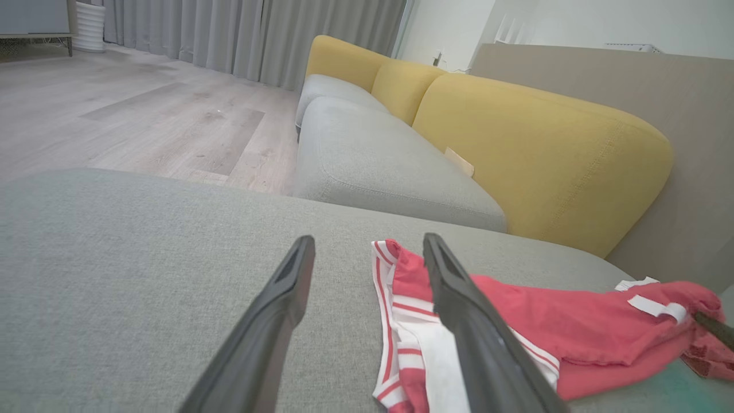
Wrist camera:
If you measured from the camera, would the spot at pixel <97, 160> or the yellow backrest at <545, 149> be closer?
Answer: The yellow backrest at <545, 149> is nearer.
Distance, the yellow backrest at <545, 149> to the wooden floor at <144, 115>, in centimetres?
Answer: Roughly 184.9 cm in a straight line.
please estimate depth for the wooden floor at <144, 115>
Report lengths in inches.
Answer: Looks like 57.1 in.
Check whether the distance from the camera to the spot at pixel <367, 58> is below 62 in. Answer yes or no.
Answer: No.
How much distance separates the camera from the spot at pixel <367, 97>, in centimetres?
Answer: 202.4 cm, roughly.
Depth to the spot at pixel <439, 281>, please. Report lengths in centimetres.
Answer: It's about 8.3 cm away.
